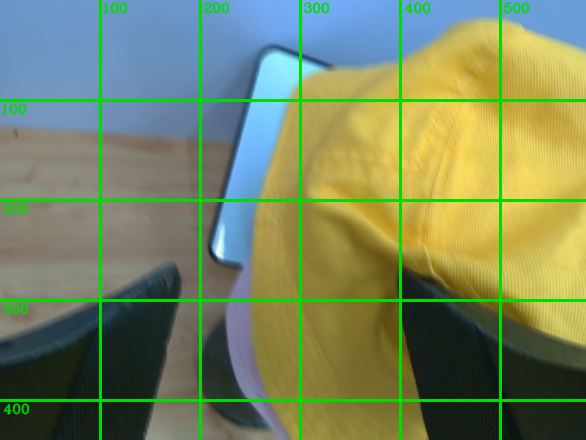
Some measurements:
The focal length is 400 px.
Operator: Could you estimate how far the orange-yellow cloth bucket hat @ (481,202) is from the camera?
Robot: I'd estimate 13.3 cm.
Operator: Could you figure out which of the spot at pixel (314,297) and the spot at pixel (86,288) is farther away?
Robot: It's the spot at pixel (86,288).
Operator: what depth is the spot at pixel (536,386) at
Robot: That's 6.6 cm.
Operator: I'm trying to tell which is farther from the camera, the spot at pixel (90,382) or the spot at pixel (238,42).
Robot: The spot at pixel (238,42) is more distant.
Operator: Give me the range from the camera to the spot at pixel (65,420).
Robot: It's roughly 7.3 cm from the lens.
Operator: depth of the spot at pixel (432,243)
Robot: I'd say 13.1 cm.
